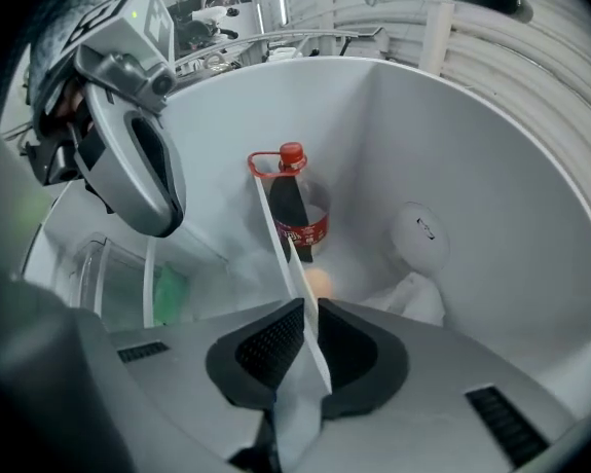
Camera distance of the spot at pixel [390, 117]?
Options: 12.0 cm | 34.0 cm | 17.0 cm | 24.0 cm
17.0 cm
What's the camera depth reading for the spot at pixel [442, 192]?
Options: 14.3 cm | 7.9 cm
14.3 cm
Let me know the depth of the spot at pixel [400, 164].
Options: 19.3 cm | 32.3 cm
19.3 cm
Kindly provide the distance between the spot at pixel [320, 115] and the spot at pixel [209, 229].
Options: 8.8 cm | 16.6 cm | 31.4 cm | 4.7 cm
31.4 cm
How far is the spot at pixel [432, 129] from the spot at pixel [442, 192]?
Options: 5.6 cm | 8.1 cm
8.1 cm
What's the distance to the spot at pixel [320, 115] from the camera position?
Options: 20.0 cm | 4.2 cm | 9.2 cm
20.0 cm
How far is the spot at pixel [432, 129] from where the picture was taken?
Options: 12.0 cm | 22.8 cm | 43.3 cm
12.0 cm
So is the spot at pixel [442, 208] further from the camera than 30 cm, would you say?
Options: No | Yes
No
